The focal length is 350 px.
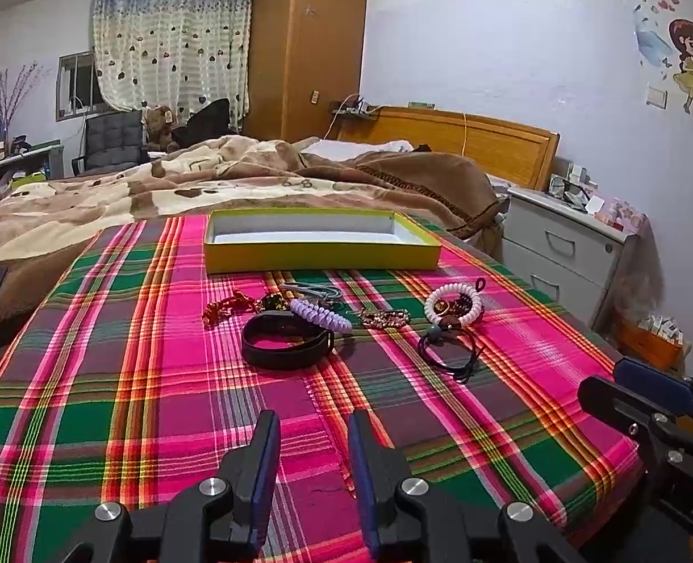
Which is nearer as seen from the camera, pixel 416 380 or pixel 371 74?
pixel 416 380

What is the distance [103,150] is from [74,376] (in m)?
2.584

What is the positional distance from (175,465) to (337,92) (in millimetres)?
2425

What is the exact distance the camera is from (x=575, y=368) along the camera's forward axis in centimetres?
27.1

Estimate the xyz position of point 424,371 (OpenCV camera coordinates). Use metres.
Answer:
(0.058, 0.065, 0.246)

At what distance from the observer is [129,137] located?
2038 mm

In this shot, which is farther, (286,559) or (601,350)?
(601,350)

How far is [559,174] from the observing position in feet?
4.003

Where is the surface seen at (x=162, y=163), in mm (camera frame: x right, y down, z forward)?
(-745, -517, 1249)

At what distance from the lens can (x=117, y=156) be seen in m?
1.979

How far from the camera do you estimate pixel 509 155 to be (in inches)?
52.03

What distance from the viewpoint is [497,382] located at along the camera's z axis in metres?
0.243

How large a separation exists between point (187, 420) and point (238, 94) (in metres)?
2.855

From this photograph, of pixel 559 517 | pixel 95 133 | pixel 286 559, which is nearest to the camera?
pixel 286 559

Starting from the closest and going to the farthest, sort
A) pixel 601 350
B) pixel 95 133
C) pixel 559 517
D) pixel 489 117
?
pixel 559 517 → pixel 601 350 → pixel 489 117 → pixel 95 133

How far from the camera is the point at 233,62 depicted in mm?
2299

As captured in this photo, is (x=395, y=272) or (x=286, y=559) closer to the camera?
(x=286, y=559)

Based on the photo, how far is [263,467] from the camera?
0.080 metres

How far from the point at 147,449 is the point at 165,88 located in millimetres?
2854

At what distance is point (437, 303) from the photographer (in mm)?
334

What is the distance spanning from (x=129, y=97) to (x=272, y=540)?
9.373 ft

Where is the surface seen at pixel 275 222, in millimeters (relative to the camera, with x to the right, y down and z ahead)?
(-102, -87, 499)

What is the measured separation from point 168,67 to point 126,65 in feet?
1.127
